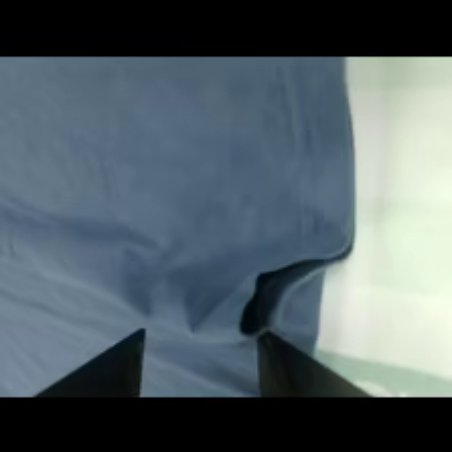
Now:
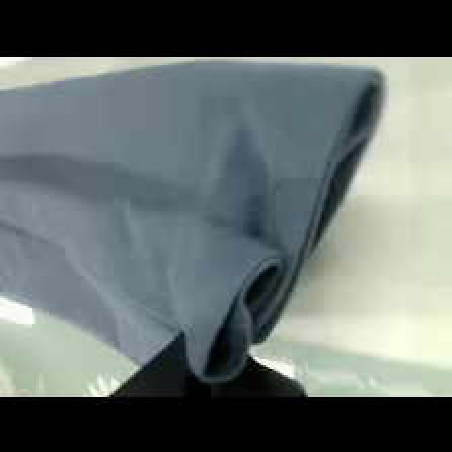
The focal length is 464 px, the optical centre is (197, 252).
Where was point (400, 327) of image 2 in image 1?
[352, 319]
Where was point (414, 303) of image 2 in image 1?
[367, 298]
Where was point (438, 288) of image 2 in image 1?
[392, 287]
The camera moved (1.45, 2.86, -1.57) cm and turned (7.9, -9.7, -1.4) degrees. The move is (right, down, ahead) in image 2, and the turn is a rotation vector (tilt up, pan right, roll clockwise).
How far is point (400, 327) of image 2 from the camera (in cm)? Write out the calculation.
Same point in image 1: (352, 319)
Lens distortion: small
With the camera's turn undone = (352, 319) rotated by (-7.9, 9.7, 1.4) degrees = (450, 399)
Parallax in y = 399 - 327 = 72 px
Pixels from centre = 399 - 252 = 147 px
Depth = (focal length * move down - pixels from centre * move ahead) / parallax = (464 * 2.86 - 147 * (-1.57)) / 72 = (1327.04 - (-230.79)) / 72 = 1557.83 / 72 = 21.6 cm
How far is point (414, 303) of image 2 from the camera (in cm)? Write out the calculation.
Same point in image 1: (367, 298)
Lens distortion: small
With the camera's turn undone = (367, 298) rotated by (-7.9, 9.7, 1.4) degrees = (467, 376)
Parallax in y = 376 - 303 = 73 px
Pixels from centre = 376 - 252 = 124 px
Depth = (focal length * move down - pixels from centre * move ahead) / parallax = (464 * 2.86 - 124 * (-1.57)) / 73 = (1327.04 - (-194.68)) / 73 = 1521.72 / 73 = 20.8 cm
